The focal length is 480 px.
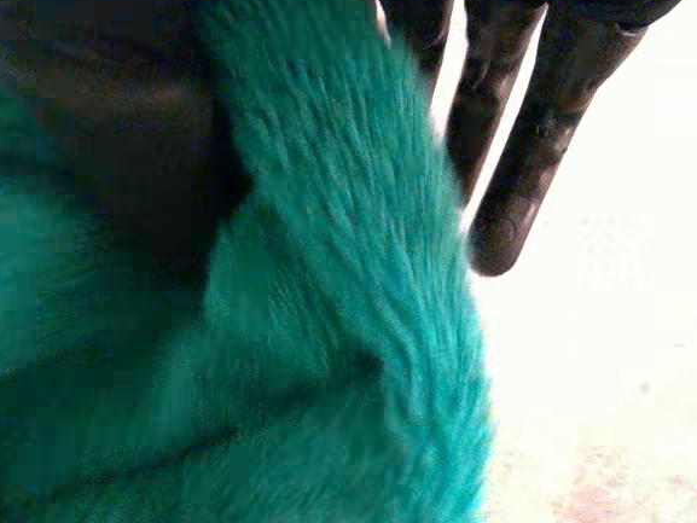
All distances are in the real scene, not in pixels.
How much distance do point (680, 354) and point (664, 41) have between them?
40.1cm

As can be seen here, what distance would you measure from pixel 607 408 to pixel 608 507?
7.52 inches

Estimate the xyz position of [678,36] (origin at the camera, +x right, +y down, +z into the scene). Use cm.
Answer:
(34.5, -23.5, 50.2)

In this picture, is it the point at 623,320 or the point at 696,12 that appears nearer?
the point at 696,12

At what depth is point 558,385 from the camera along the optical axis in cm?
62.9

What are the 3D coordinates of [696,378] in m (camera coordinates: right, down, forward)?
(0.484, 0.163, 0.661)

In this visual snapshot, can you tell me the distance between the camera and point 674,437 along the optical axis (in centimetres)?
69.3

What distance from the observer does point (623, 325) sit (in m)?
0.613

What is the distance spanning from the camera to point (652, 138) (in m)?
0.535

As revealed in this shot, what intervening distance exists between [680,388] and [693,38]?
45.3 cm

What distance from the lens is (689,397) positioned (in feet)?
2.203

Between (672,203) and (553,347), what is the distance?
0.721ft

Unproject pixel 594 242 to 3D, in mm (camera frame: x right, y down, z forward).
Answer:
(292, -23, 566)

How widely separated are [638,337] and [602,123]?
0.947 feet

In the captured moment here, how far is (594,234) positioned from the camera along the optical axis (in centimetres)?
56.3

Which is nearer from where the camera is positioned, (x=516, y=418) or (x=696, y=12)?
(x=696, y=12)

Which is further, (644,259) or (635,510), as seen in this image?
(635,510)

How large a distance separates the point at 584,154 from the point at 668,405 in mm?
401

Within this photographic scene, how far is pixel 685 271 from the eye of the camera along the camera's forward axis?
60.0 cm

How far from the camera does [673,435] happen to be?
69.2 centimetres

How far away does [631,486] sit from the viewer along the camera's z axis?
71.4 centimetres
